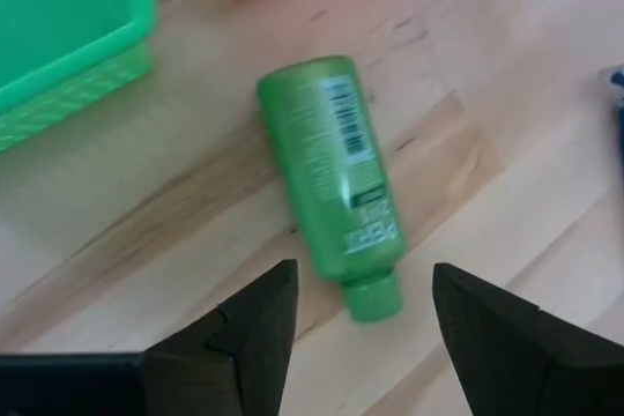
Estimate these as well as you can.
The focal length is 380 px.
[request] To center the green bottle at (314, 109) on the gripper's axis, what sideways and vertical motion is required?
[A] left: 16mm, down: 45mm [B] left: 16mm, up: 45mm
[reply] [B]
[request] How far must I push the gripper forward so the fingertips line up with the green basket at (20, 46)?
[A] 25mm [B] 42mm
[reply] [B]
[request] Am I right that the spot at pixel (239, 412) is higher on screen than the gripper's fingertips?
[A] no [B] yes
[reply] [A]
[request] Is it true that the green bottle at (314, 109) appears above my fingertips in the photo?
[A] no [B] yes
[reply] [B]
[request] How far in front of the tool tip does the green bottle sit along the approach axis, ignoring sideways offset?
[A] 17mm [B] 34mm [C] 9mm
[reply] [B]
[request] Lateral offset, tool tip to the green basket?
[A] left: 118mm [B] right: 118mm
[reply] [A]
